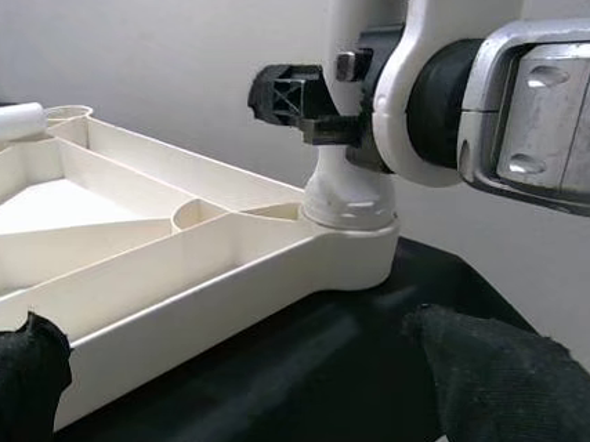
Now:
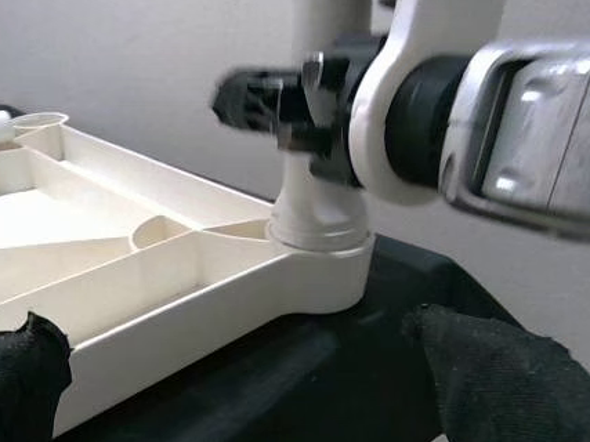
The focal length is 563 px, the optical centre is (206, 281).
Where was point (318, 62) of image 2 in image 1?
[345, 54]
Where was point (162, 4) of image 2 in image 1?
[172, 2]
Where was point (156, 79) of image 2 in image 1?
[166, 75]
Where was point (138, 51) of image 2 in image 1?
[148, 48]
